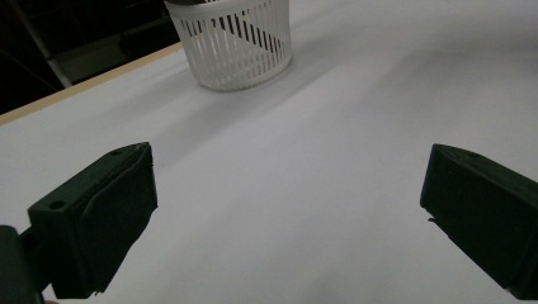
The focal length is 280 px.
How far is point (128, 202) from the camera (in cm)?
7.5
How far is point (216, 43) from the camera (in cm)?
27.9
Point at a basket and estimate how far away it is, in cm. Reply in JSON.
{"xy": [231, 41], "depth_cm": 27.6}
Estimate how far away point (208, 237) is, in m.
0.17
